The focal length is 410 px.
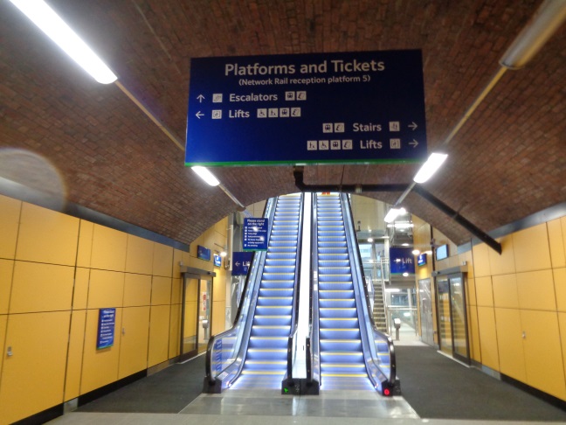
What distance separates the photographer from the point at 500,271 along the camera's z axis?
8141 millimetres

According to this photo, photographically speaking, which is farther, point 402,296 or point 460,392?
point 402,296

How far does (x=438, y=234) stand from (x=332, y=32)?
979cm

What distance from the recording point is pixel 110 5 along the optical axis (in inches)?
140

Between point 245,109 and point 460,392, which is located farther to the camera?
point 460,392

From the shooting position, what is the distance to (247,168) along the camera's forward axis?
8.44m

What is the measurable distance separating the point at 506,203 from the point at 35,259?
7307 millimetres

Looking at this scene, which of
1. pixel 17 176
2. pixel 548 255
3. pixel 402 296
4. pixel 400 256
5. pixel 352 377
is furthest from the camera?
pixel 402 296

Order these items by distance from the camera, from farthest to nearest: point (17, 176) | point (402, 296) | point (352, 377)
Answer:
1. point (402, 296)
2. point (352, 377)
3. point (17, 176)

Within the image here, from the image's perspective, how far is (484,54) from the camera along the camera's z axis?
405 cm

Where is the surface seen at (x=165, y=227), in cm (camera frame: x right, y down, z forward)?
(-266, 35, 934)

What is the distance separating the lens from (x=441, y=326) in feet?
40.1

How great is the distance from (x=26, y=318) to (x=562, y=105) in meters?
6.74

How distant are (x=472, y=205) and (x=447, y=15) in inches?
197

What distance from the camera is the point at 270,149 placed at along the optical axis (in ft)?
12.3

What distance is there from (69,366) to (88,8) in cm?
496

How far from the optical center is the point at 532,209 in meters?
6.69

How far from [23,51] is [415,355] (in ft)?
35.9

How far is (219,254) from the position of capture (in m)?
14.8

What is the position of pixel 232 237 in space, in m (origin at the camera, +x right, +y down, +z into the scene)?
(-2.35, 1.17, 19.36)

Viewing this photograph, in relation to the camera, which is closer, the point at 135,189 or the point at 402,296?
the point at 135,189

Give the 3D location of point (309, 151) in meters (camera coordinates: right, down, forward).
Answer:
(0.24, -0.55, 3.71)

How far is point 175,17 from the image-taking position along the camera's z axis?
3801mm
